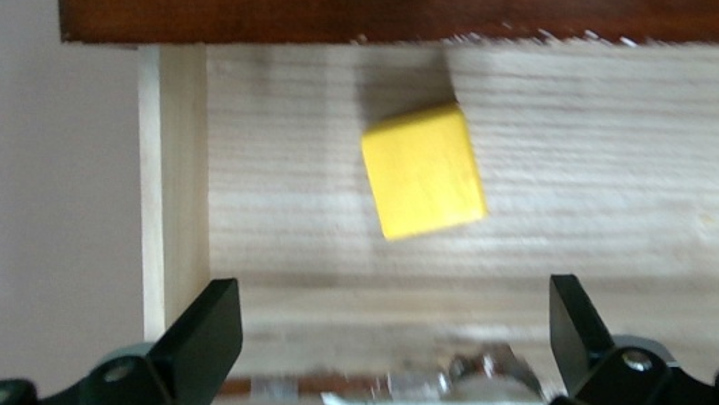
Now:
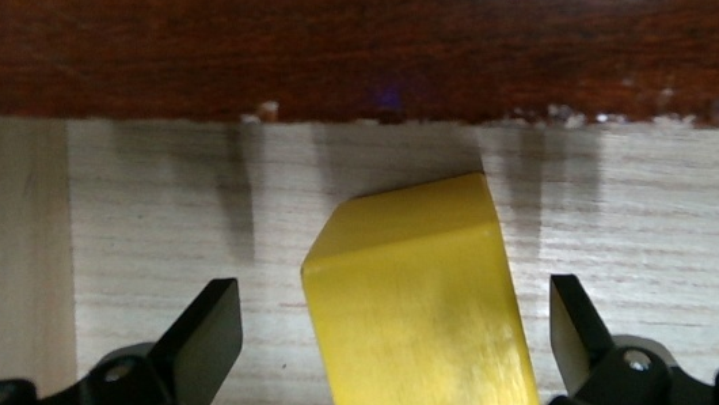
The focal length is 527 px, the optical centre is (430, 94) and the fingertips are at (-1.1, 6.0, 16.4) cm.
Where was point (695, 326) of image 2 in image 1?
[587, 196]
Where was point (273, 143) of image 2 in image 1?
[332, 86]
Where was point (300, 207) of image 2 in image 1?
[348, 126]
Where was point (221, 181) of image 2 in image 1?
[300, 110]
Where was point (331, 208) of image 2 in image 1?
[367, 126]
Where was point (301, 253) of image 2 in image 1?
[348, 154]
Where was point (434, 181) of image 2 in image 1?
[426, 106]
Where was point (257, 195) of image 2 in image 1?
[321, 119]
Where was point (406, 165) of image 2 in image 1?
[411, 98]
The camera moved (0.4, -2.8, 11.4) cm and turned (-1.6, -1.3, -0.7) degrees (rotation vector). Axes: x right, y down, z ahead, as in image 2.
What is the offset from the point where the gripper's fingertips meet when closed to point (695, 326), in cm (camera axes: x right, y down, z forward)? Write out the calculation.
Match in image 1: (587, 196)
Lens distortion: small
With the camera's turn undone = (587, 196) rotated by (1.6, 1.3, 0.7) degrees = (598, 183)
Parallax in y = 183 − 326 = -143 px
Pixels from centre = 183 − 94 = 89 px
Depth = (focal length × move down − pixels from centre × move ahead) ÷ parallax = (527 × (-2.8) − 89 × 11.4) ÷ (-143) = (-1475.6 − 1014.6) ÷ (-143) = -2490.2 ÷ (-143) = 17.4 cm
Right of the camera = (x − centre x) × depth ÷ focal length = (695 − 430) × 17.4 ÷ 527 = 8.7 cm
Down from the camera = (y − centre y) × depth ÷ focal length = (326 − 94) × 17.4 ÷ 527 = 7.7 cm
From the fingertips = (right, down, depth) − fingertips = (8.7, 7.7, 17.4) − (-1.1, 6.0, 16.4) = (9.8, 1.7, 1.0) cm
Between the fingers? no
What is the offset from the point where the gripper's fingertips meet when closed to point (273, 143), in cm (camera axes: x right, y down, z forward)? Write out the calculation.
Match in image 1: (332, 86)
Lens distortion: small
With the camera's turn undone = (332, 86) rotated by (1.6, 1.3, 0.7) degrees = (344, 70)
Parallax in y = 70 − 143 = -73 px
Pixels from centre = 70 − 94 = -24 px
Depth = (focal length × move down − pixels from centre × move ahead) ÷ parallax = (527 × (-2.8) − (-24) × 11.4) ÷ (-73) = (-1475.6 − (-273.6)) ÷ (-73) = -1202 ÷ (-73) = 16.5 cm
Right of the camera = (x − centre x) × depth ÷ focal length = (273 − 430) × 16.5 ÷ 527 = -4.9 cm
Down from the camera = (y − centre y) × depth ÷ focal length = (143 − 94) × 16.5 ÷ 527 = 1.5 cm
From the fingertips = (right, down, depth) − fingertips = (-4.9, 1.5, 16.5) − (-1.1, 6.0, 16.4) = (-3.8, -4.5, 0.1) cm
Between the fingers? no
